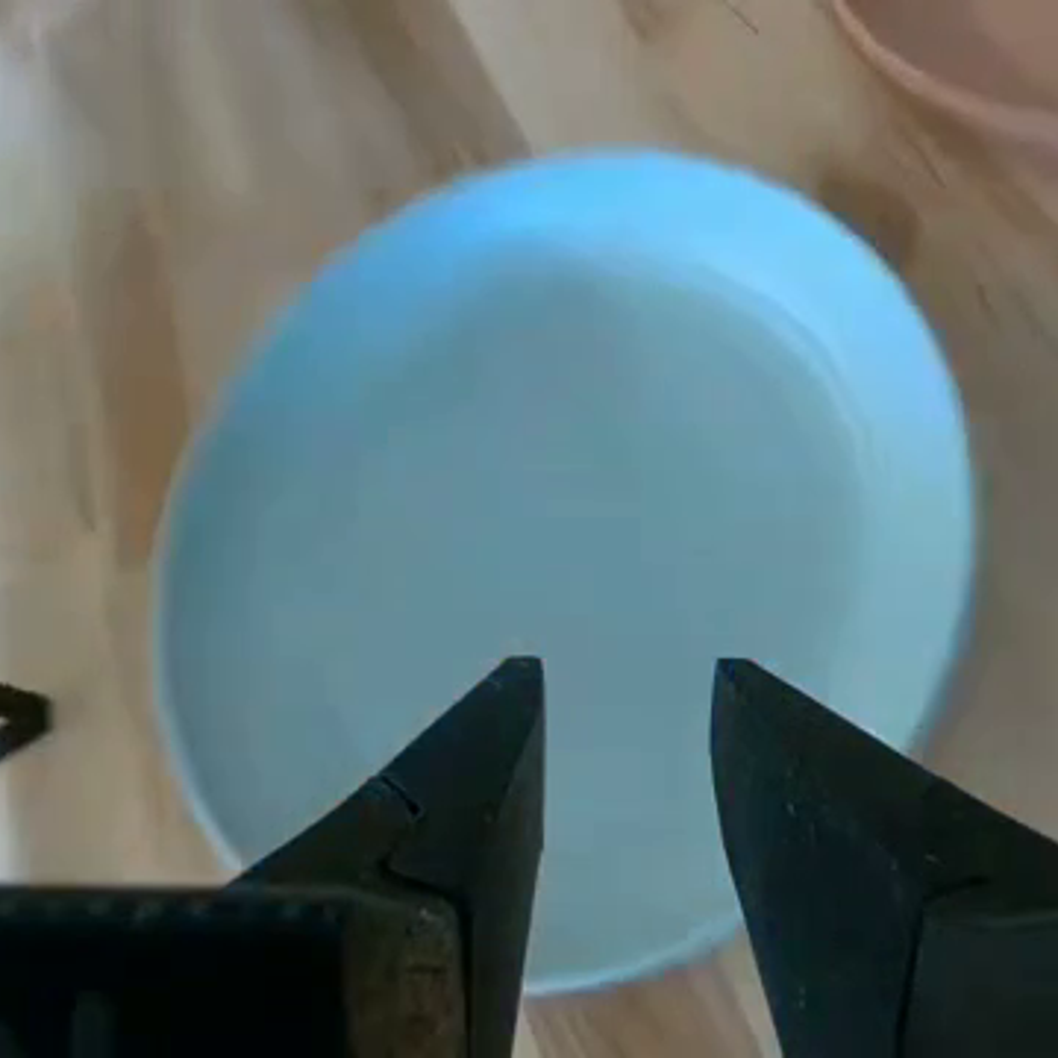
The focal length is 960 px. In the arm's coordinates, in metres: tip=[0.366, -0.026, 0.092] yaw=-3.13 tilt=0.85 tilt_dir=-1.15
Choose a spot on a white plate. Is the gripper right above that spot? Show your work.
White plate: pixel (583, 439)
Where the gripper would land: (811, 814)
Offset right in the picture ≈ -0.048 m
Offset up in the picture ≈ 0.098 m
Picture right, in the arm's axes = (cos(yaw), sin(yaw)) = (cos(-3.13), sin(-3.13)) = (-1.000, -0.012)
Picture up, in the arm's axes = (-sin(yaw), cos(yaw)) = (0.012, -1.000)
Move = offset right * picture right + offset up * picture up = -0.048 * (-1.000, -0.012) + 0.098 * (0.012, -1.000) = (0.049, -0.097) m
Goal = tip + move = (0.366, -0.026) + (0.049, -0.097) = (0.415, -0.123) m
Length of the move = sqrt(0.049^2 + (-0.097)^2) = 0.109 m
Lined up (within 0.02 m)? 0.109 >= 0.02, so no
